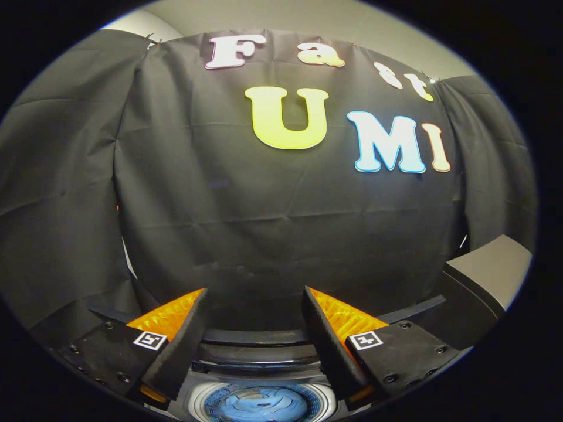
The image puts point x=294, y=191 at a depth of 685mm.
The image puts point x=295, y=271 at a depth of 716mm.
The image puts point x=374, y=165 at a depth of 700mm.
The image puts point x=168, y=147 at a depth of 523mm.
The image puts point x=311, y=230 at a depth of 709mm.
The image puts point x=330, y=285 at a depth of 752mm.
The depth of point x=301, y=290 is 731mm.
